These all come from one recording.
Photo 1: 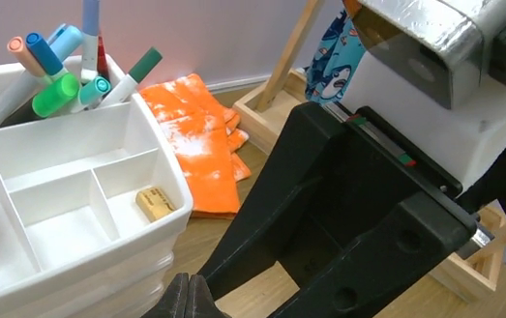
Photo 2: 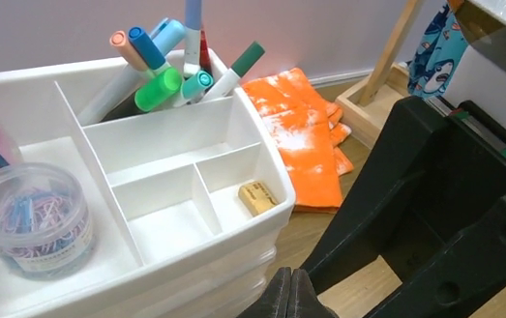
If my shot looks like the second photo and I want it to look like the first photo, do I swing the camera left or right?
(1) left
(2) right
2
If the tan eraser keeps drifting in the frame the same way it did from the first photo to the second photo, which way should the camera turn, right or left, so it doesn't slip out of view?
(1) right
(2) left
1
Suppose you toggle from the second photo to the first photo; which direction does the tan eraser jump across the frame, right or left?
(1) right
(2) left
2
